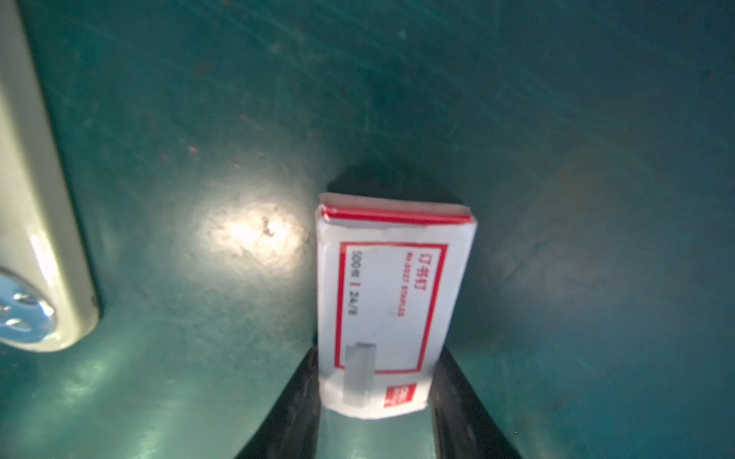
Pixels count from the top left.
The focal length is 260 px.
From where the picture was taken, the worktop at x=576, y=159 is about 0.063 metres away.
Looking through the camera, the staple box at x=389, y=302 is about 0.071 metres away.
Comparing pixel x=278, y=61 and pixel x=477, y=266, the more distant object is pixel x=477, y=266.
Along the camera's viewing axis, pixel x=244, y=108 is 0.060 metres out.
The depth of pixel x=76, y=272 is 0.076 metres.
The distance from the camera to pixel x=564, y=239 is 0.072 metres.
